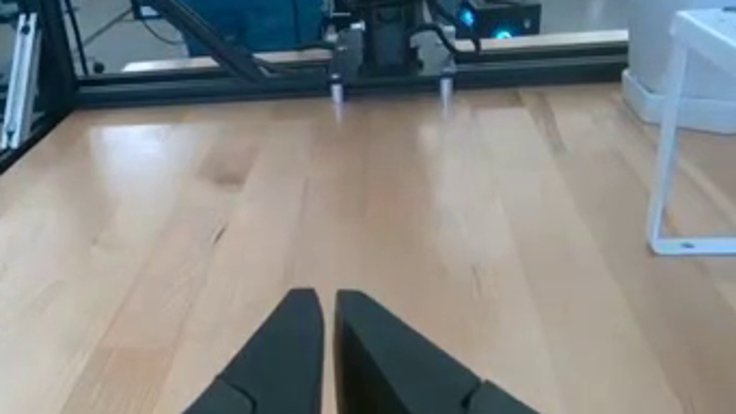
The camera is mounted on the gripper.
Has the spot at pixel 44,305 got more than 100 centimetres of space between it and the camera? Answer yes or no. No.
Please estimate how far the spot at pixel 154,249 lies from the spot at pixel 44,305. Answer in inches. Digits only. 3.6
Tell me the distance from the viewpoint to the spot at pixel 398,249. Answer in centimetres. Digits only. 48.0
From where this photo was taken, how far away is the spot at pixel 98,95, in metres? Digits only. 0.813
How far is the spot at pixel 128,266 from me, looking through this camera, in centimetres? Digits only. 46.2
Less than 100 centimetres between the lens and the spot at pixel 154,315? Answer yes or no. Yes.
